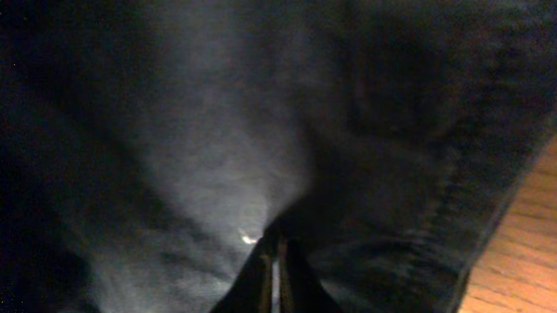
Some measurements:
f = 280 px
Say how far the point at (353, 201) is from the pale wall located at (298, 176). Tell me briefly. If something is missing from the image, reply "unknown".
unknown
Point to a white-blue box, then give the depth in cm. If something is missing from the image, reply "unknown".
unknown
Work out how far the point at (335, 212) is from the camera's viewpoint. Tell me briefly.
The range from the camera to the point at (335, 212) is 8 cm.
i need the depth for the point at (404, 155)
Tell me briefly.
Relative to the camera, the point at (404, 155) sits at a depth of 7 cm.
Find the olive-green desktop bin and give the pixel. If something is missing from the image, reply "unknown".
unknown
